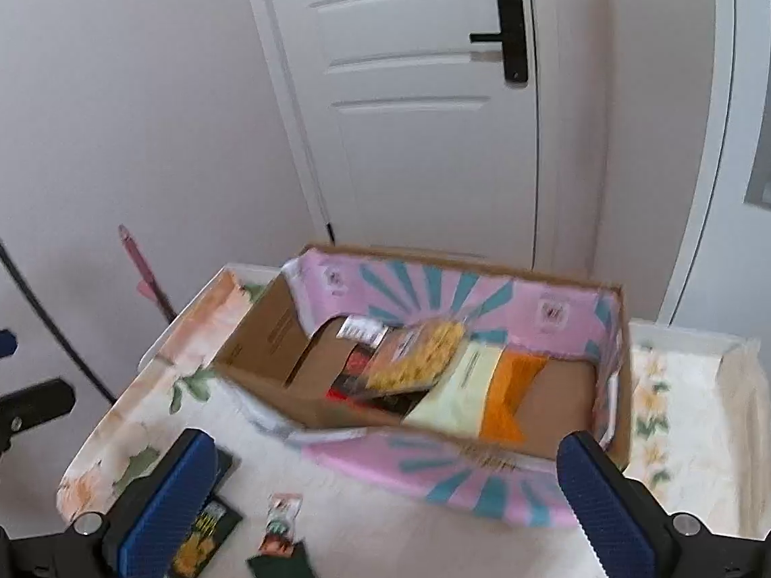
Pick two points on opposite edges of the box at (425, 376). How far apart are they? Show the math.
True size ≈ 20.4 cm
Edges: (405, 491), (447, 258)
Size in pixels = √((447 − 405)² + (491 − 258)²) = 237 px
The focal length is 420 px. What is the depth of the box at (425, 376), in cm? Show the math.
Depth = focal length × true size / size in pixels = 420 × 20.4 / 237 = 36.2 cm
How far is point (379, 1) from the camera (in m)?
0.880
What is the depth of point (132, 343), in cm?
90.5
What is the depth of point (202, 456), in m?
0.098
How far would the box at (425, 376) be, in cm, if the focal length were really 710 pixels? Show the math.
Depth = focal length × true size / size in pixels = 710 × 20.4 / 237 = 61.1 cm
